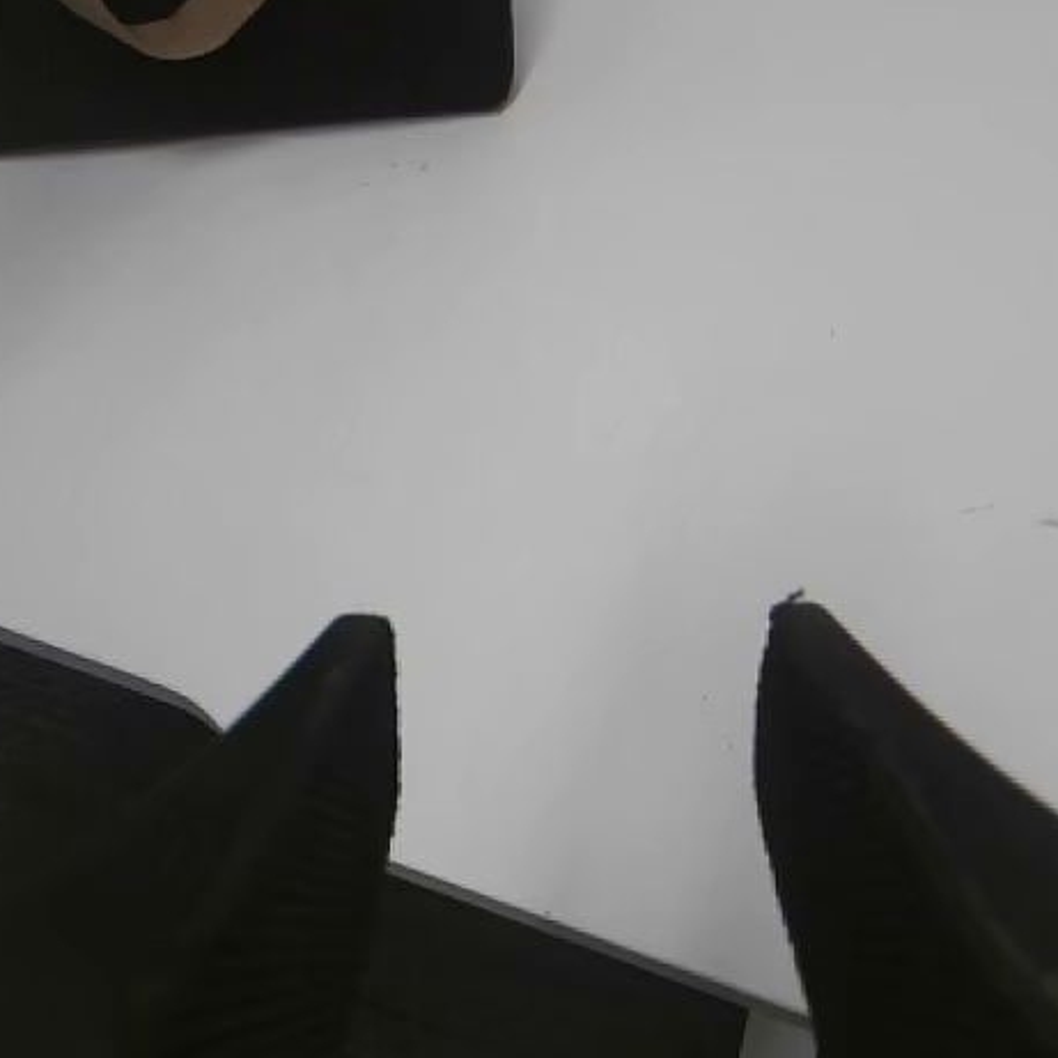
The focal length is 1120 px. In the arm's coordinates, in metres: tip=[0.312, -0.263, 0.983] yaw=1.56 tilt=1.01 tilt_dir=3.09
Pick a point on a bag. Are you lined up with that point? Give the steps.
Bag: at (203, 51)
Going straight down, the gripper lands at: (522, 996)
Offset right in the image ~ -0.122 m
Offset up in the image ~ 0.309 m
Image right, in the arm's axes = (cos(yaw), sin(yaw)) = (cos(1.56), sin(1.56)) = (0.011, 1.000)
Image up, in the arm's axes = (-sin(yaw), cos(yaw)) = (-1.000, 0.011)
Move = offset right * image right + offset up * image up = -0.122 * (0.011, 1.000) + 0.309 * (-1.000, 0.011) = (-0.310, -0.119) m
Target = tip + move = (0.312, -0.263) + (-0.310, -0.119) = (0.002, -0.382) m
Distance to move = sqrt((-0.310)**2 + (-0.119)**2) = 0.332 m
Lined up (within 0.02 m)? 0.332 >= 0.02, so no
